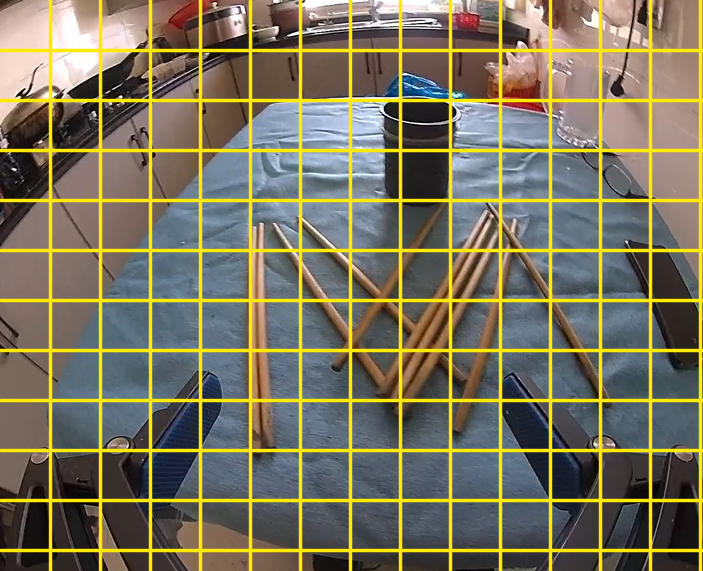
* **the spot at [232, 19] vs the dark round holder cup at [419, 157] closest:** The dark round holder cup at [419, 157]
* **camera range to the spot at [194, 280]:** 30.5 cm
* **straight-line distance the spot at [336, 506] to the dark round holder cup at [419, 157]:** 30.1 cm
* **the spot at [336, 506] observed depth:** 16.5 cm
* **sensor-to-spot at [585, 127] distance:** 41.6 cm
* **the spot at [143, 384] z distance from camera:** 23.1 cm
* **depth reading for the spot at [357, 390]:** 21.9 cm
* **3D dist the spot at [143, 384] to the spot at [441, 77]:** 156.7 cm
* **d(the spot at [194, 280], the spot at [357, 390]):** 19.8 cm
